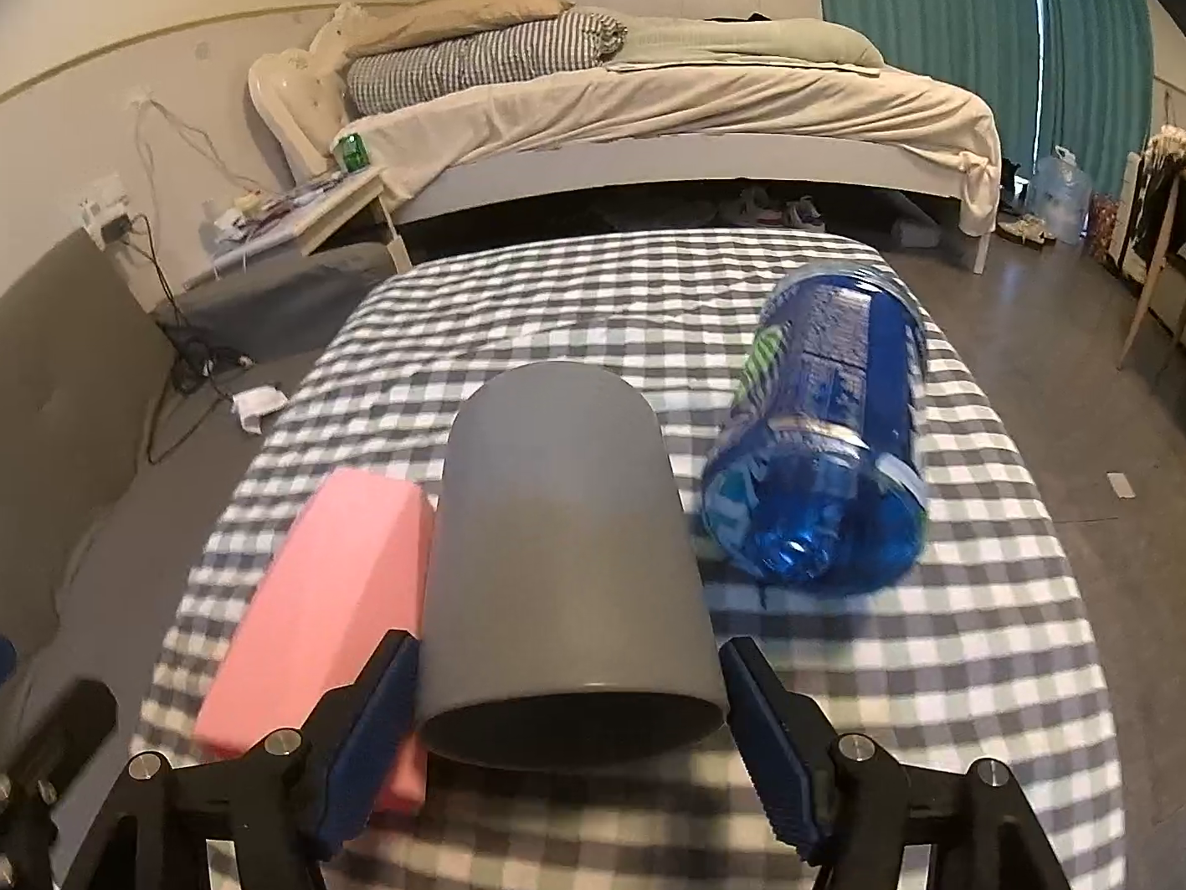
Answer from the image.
**Which way should I slide the crop box to centre the blue bottle at (814, 496), left or right?**
right

**Between the claim that the smooth grey cup is further left than the blue bottle at (814, 496) and the claim that the blue bottle at (814, 496) is further left than the smooth grey cup, which is correct, the second claim or the first claim?**
the first claim

**If objects in the photo were listed from top to bottom, which of the blue bottle at (814, 496) or the smooth grey cup would come later?**
the smooth grey cup

